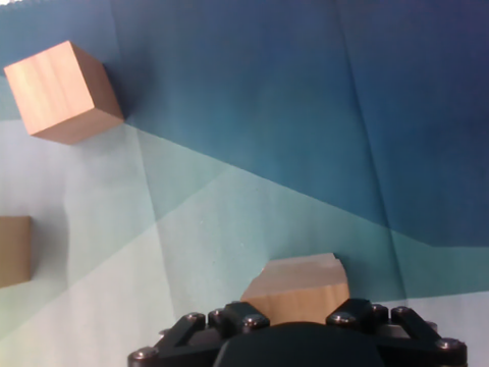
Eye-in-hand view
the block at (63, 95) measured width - 77 millimetres
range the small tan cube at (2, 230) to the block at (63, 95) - 127 millimetres
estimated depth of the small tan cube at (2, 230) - 388 millimetres
